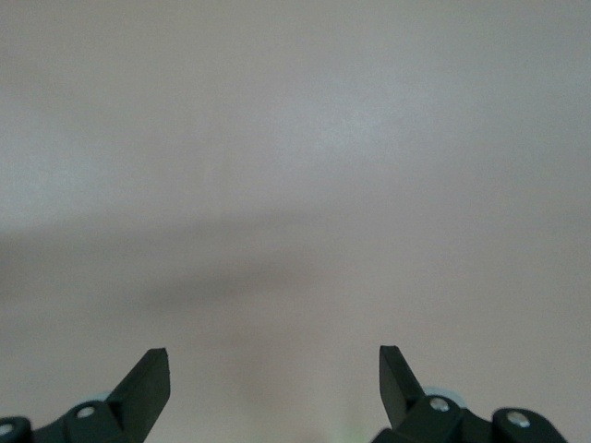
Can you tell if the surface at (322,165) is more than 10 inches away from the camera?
yes
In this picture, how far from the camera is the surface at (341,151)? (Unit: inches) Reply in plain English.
The camera sees the surface at (341,151) at a depth of 23.7 inches.
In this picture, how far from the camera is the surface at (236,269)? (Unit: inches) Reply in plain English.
The distance from the camera to the surface at (236,269) is 25.2 inches.
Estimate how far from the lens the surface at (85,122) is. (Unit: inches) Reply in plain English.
In camera coordinates, the surface at (85,122) has a depth of 23.7 inches.
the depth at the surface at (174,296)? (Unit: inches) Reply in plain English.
The depth of the surface at (174,296) is 25.6 inches.
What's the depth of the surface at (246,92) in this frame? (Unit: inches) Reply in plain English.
The scene depth at the surface at (246,92) is 23.2 inches.
